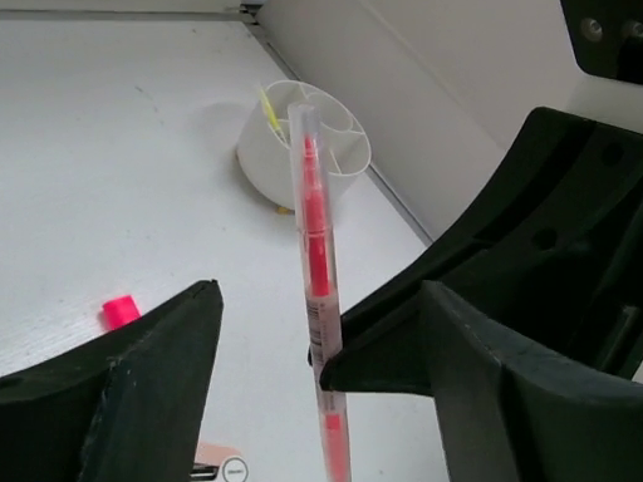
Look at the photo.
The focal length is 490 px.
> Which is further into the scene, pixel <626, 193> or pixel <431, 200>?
Pixel <431, 200>
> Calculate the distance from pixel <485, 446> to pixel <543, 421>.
1.1 inches
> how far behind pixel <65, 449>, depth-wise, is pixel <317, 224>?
2.6 inches
